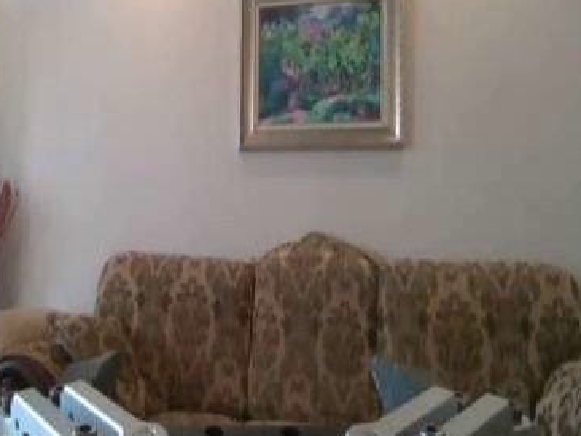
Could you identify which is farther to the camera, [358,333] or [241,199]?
[241,199]

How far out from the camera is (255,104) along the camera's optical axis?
2622 millimetres

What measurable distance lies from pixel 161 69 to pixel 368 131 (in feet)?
3.63

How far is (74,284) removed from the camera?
8.725ft

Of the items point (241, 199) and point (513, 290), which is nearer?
point (513, 290)

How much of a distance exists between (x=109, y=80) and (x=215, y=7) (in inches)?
25.94

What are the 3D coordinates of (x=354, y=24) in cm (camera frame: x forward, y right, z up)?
(258.8, 30.3, 71.4)

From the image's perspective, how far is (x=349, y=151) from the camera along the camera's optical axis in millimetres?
2582

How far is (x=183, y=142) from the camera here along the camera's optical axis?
2.66 meters

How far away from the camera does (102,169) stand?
2.69m

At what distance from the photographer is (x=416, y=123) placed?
2548 millimetres

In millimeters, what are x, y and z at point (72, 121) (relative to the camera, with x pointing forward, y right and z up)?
(2731, -1214, 404)

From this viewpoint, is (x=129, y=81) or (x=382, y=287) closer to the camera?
(x=382, y=287)

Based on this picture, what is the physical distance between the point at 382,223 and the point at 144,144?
49.44 inches

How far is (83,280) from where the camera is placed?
2.66 metres

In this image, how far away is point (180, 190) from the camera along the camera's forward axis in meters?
2.64

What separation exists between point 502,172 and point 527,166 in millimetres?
106

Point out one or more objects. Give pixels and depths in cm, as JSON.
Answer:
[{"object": "floral sofa", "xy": [338, 333], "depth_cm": 220.9}]
